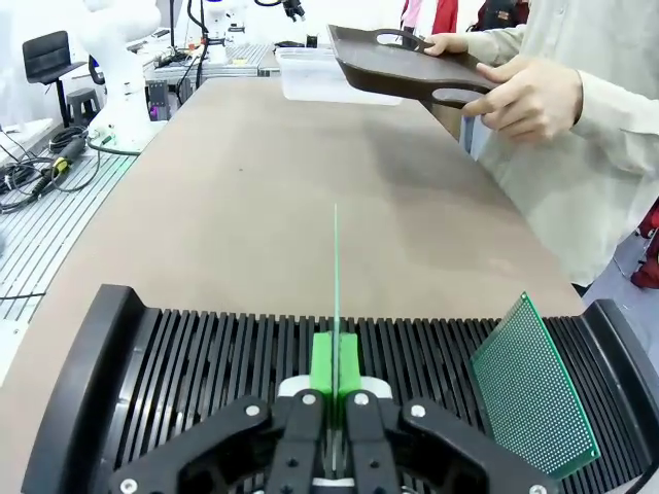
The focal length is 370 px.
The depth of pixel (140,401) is 21.4 cm.
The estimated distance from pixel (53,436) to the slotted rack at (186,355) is 11.9 cm.
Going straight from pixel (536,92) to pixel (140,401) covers 43.9 cm.
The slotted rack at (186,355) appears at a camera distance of 25.3 cm.
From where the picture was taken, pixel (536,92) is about 30.4 cm away.
